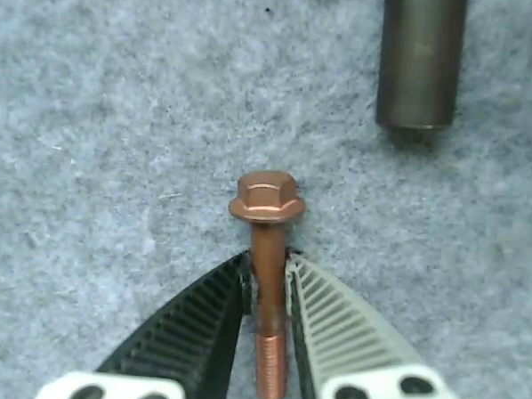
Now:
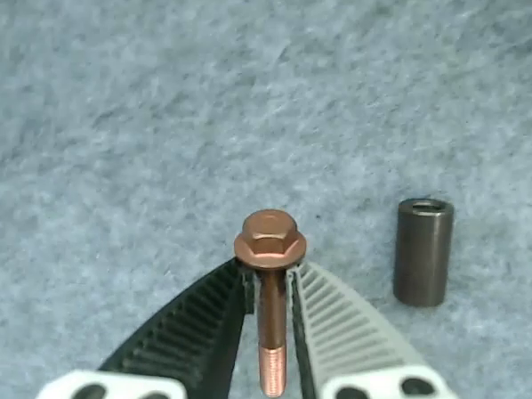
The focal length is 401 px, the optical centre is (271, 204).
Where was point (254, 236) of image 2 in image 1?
moved
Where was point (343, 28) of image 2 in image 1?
out of view
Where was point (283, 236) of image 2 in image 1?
moved
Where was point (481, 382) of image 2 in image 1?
[505, 299]
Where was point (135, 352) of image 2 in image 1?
on the gripper
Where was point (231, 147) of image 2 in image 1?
out of view
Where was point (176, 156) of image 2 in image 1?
out of view
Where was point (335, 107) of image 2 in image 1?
out of view
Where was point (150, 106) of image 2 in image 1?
out of view
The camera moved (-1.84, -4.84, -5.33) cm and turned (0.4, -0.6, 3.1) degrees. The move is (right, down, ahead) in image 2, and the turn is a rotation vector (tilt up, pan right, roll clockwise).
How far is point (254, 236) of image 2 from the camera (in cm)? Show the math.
Match in image 1: it moved, so can't triangulate
Depth by eye ~ 11.0 cm
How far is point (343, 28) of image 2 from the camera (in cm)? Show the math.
Match in image 1: out of view, so can't triangulate
Depth by eye ~ 13.3 cm
